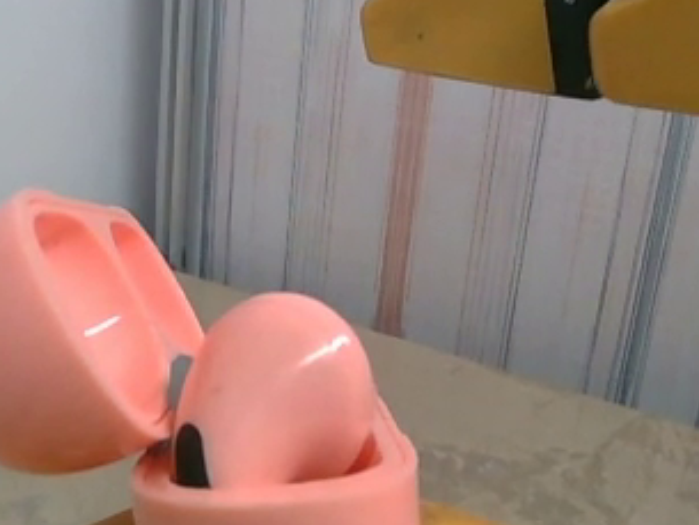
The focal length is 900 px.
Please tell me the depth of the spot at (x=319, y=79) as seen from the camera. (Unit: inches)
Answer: 34in
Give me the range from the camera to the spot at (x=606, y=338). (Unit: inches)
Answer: 31in
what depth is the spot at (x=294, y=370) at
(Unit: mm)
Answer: 66mm
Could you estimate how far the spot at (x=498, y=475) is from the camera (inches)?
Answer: 24in
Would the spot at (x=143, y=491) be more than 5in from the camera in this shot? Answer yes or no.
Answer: no
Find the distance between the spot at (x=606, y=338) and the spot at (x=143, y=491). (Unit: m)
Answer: 0.77m
